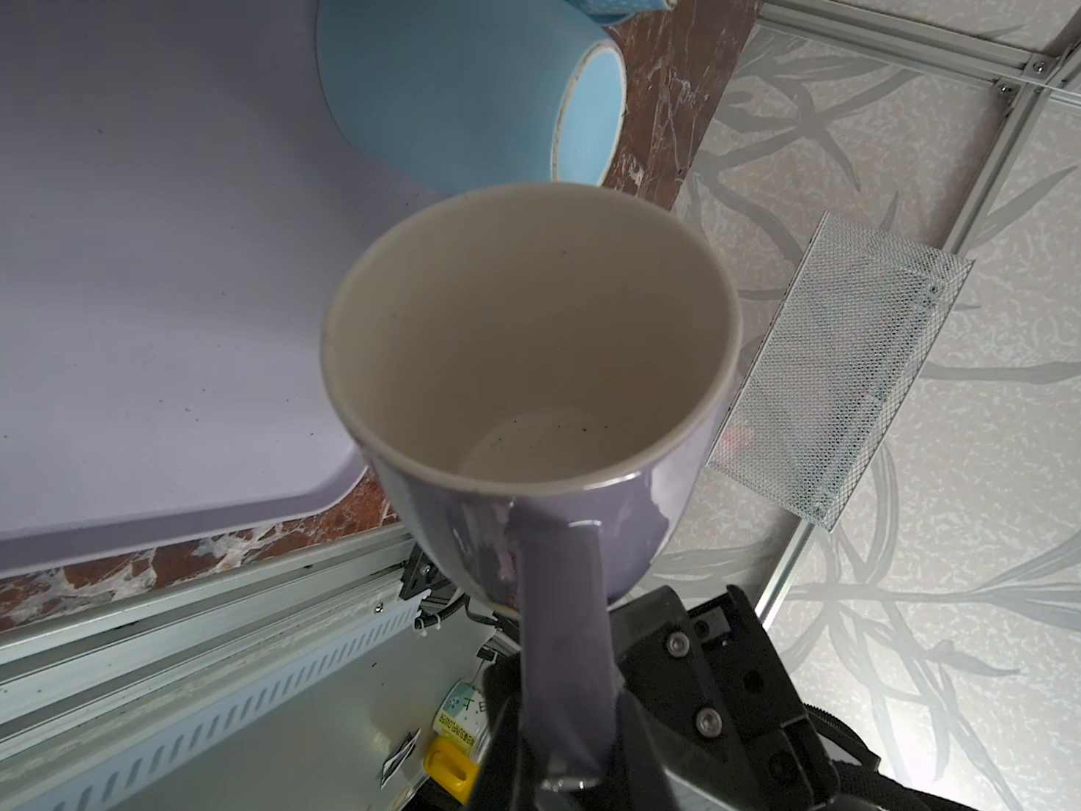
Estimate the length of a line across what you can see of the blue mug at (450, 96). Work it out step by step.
Real span ≈ 12.1 cm
Opposite edges: (325, 96), (624, 96)
Apparent span = 624 - 325 = 299 px
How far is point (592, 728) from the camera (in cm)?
7.6
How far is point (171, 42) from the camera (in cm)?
15.3
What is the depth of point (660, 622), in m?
0.154
